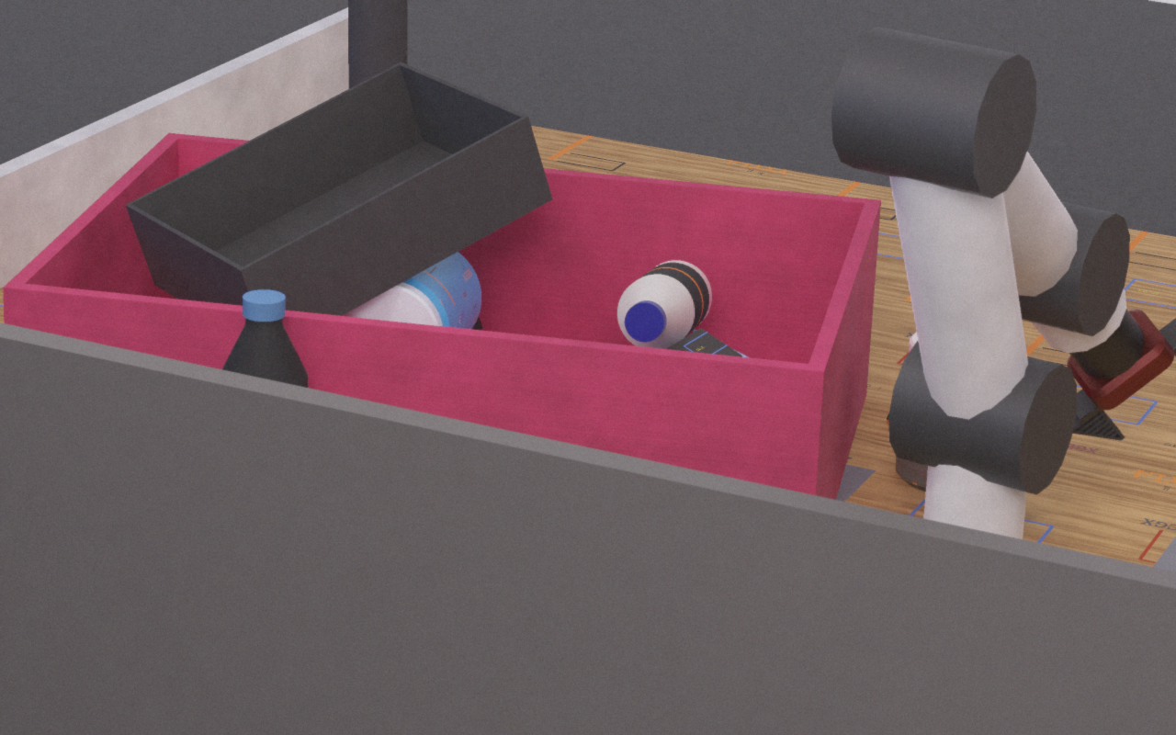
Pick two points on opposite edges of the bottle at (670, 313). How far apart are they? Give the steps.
Actual size ≈ 5.6 cm
Edges: (642, 275), (686, 334)
Apparent size = √((686 - 642)² + (334 - 275)²) = 74 px
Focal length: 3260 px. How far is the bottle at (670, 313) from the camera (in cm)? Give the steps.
Depth = focal length × actual size / apparent size = 3260 × 5.6 / 74 = 246.7 cm
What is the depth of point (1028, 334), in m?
2.855
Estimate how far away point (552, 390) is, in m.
2.318
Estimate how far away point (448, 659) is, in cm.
183.7
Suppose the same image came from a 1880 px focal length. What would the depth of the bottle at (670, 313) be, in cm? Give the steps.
Depth = focal length × actual size / apparent size = 1880 × 5.6 / 74 = 142.3 cm
